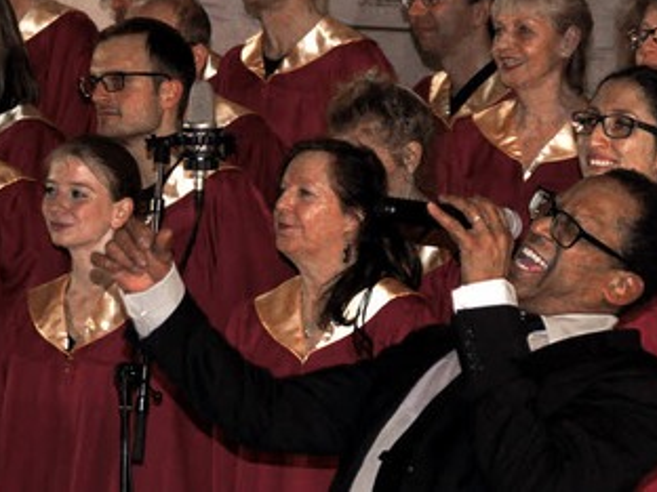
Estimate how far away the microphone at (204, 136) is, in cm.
502.7
